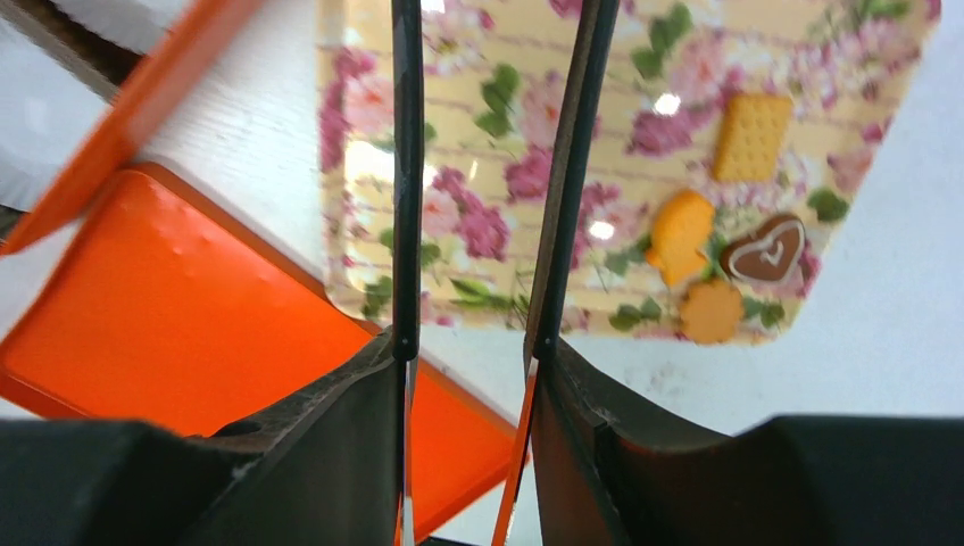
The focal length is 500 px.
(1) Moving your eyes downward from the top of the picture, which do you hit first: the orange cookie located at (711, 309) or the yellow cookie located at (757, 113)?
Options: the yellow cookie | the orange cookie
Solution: the yellow cookie
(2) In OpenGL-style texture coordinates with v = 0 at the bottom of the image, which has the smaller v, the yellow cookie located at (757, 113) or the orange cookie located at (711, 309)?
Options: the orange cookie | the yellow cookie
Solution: the orange cookie
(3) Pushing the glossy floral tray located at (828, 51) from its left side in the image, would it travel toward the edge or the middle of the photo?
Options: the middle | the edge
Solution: the edge
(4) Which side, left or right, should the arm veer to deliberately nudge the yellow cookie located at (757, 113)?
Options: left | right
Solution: right
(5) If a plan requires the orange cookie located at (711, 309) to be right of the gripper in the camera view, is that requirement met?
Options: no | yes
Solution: yes
